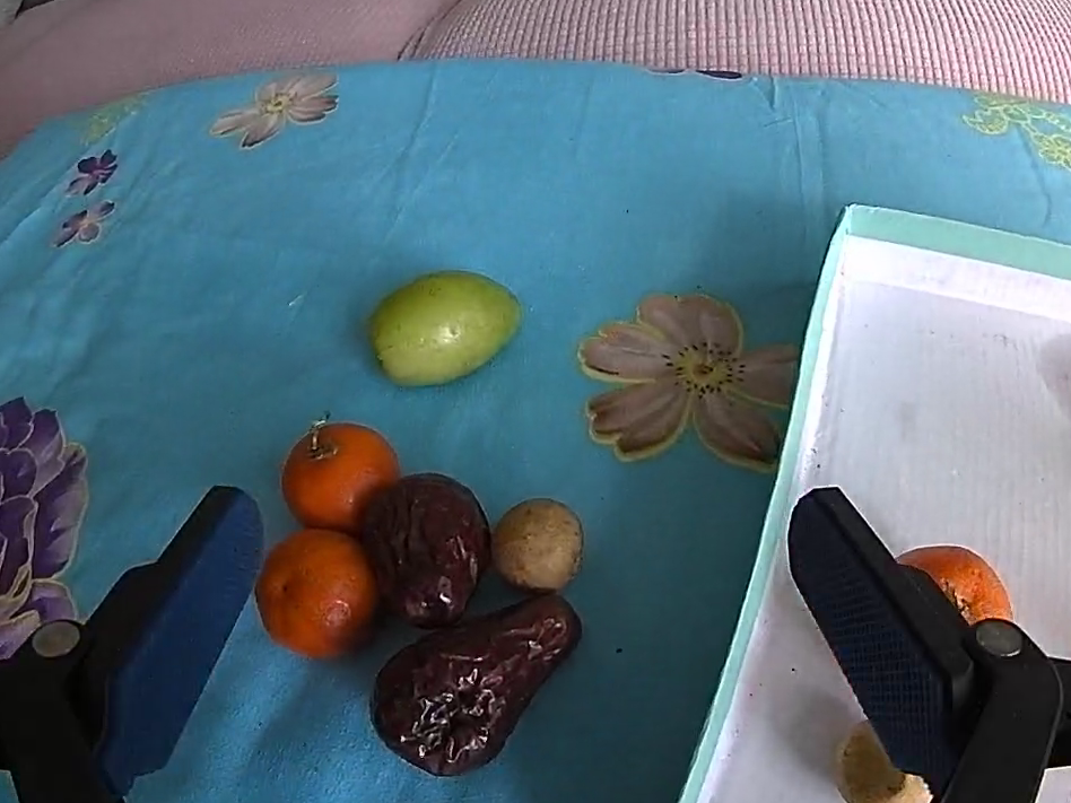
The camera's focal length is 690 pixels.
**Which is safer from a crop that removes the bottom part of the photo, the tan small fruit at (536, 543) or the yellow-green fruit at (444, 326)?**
The yellow-green fruit

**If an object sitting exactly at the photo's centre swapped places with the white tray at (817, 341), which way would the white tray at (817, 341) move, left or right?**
Left

